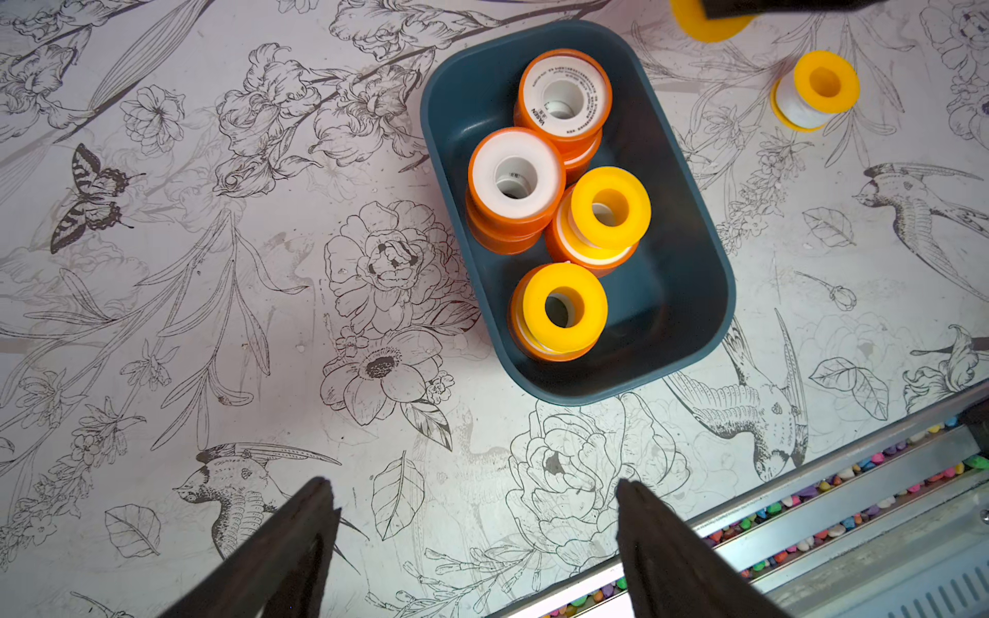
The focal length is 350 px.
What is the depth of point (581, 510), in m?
0.27
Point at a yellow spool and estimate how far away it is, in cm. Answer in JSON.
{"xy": [609, 196], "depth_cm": 25.9}
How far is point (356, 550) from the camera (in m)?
0.26
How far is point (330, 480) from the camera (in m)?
0.27
